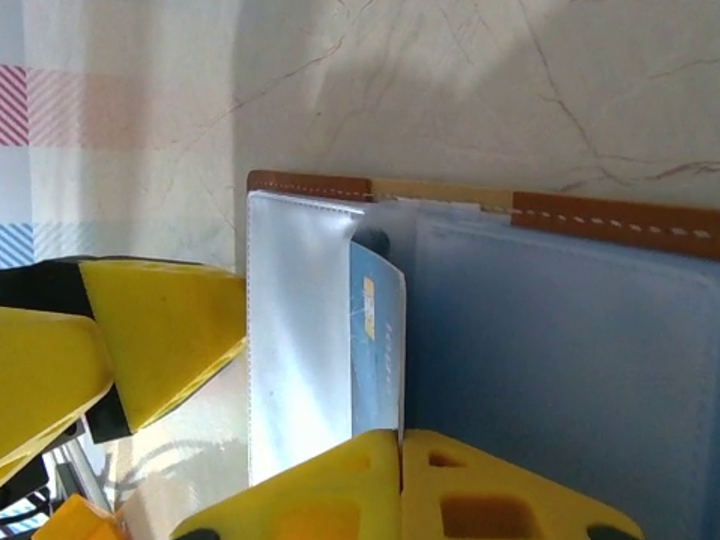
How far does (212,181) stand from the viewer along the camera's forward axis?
0.214 metres

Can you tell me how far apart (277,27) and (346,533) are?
140mm

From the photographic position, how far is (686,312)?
7.0 centimetres

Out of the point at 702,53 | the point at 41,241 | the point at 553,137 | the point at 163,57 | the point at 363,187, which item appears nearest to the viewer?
the point at 702,53

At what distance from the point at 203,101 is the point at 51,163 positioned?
0.353 meters

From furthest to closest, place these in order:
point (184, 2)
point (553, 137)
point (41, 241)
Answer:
point (41, 241) > point (184, 2) > point (553, 137)

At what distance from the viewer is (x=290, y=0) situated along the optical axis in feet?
0.522

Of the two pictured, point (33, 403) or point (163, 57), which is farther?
point (163, 57)

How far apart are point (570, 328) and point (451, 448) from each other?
0.080ft

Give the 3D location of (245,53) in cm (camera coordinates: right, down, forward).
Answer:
(-3.6, -6.8, 18.5)

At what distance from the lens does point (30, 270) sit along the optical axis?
0.195m

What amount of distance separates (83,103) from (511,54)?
36.2cm

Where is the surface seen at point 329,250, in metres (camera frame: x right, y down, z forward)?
(-0.006, -0.004, 0.132)

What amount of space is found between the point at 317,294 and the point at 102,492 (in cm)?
35.3

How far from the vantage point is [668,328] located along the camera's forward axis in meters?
0.072

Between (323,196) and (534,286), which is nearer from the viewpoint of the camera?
(534,286)

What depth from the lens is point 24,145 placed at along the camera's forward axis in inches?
26.82

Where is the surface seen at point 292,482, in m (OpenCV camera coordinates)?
(-0.008, 0.026, 0.075)

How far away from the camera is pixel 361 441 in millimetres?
86

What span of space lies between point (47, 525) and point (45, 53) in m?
0.367

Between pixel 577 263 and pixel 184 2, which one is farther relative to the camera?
pixel 184 2

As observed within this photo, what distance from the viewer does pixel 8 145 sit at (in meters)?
0.672

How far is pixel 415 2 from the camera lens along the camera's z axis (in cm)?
11.8
